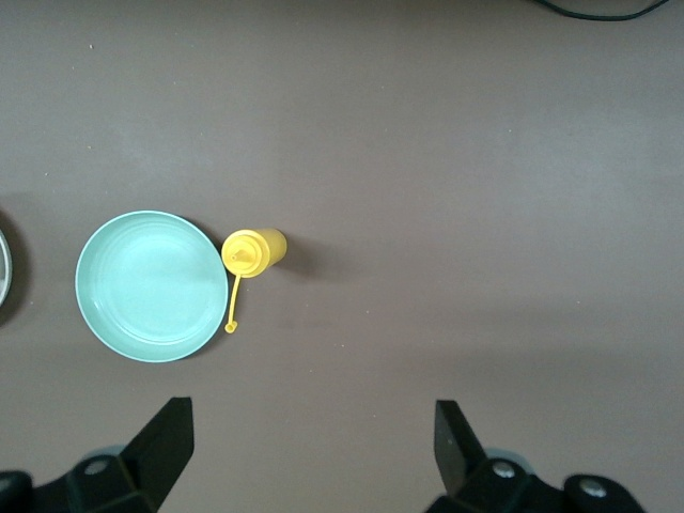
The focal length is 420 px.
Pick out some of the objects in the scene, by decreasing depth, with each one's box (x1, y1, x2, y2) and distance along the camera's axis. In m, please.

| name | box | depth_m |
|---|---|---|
| turquoise plate | [76, 211, 229, 362] | 0.550 |
| yellow squeeze bottle | [221, 229, 286, 333] | 0.394 |

